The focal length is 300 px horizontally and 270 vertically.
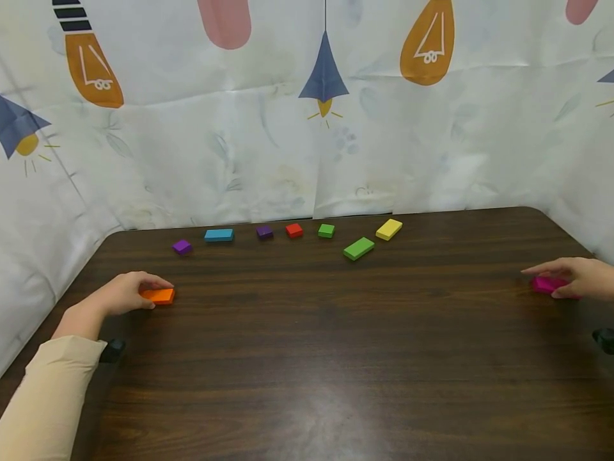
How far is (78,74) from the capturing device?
46.3 centimetres

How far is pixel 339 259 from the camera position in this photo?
2.020 ft

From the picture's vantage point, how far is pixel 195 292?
1.765 feet

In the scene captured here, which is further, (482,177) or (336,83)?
(482,177)

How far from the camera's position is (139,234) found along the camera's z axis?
70.0 centimetres

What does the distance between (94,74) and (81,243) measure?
0.364m

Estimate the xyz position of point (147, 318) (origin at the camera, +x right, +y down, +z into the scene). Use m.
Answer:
(-0.279, 0.172, 0.502)

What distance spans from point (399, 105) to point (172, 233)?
1.909 feet

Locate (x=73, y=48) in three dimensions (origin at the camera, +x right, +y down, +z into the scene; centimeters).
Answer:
(-36.1, -31.2, 43.6)

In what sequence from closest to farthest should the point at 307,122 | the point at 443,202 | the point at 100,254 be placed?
the point at 307,122 < the point at 100,254 < the point at 443,202

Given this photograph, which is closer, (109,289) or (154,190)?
(109,289)

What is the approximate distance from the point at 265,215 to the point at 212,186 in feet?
0.473

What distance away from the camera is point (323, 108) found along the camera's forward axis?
52.0cm

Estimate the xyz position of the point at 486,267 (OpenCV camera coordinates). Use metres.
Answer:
(0.335, 0.076, 0.580)

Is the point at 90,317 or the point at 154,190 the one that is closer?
the point at 90,317

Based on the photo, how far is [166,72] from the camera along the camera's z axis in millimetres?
462

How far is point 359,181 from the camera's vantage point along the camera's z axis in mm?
675

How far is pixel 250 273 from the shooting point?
22.95 inches

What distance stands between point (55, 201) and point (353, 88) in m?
0.588

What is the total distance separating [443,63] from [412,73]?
5.2cm

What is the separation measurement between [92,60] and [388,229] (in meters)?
0.619

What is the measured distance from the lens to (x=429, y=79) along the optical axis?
0.489 meters

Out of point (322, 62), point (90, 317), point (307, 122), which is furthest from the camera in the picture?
point (307, 122)
